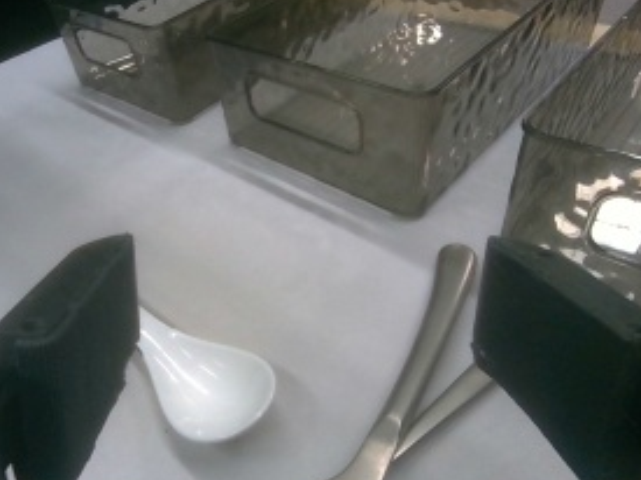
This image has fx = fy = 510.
Query: Which of the point at <87, 238> and the point at <527, 213> is at the front, depth-wise? Answer in a sentence.
Result: When the point at <87, 238> and the point at <527, 213> are compared by distance to the camera, the closer is the point at <527, 213>.
Query: Now determine: the point at <166, 215> or the point at <301, 5>, which is farther from the camera? Answer in a sentence.
Result: For the point at <166, 215> versus the point at <301, 5>, the deeper object is the point at <301, 5>.
Query: Compute the depth difference, the point at <96, 178> minus the point at <602, 476>. [metres] Round it. Answer in a sentence.
Result: From the camera, the point at <96, 178> is more distant than the point at <602, 476> by 0.25 metres.
Query: is the camera less than 0.1 metres away from the point at <43, 425>
(yes/no)
Result: Yes.
